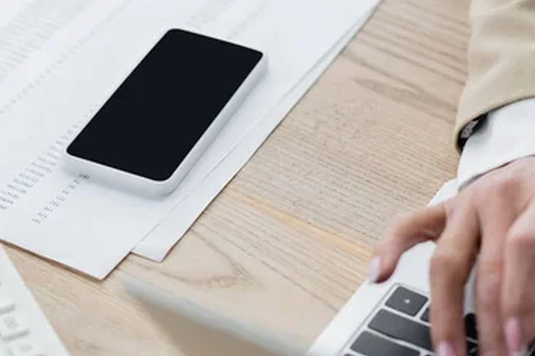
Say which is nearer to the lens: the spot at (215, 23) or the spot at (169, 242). spot at (169, 242)
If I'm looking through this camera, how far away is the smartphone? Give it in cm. 100.8
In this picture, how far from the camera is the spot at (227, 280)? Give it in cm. 92.6
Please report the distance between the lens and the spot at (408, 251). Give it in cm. 91.6
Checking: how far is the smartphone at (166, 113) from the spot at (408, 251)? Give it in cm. 17.7
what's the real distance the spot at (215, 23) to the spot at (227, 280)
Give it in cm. 24.3
